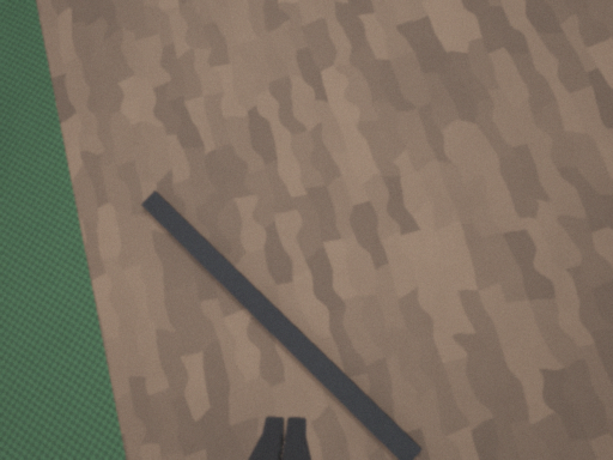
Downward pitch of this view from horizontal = 78°
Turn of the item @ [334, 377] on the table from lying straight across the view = 43°
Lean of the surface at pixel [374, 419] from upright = 90°
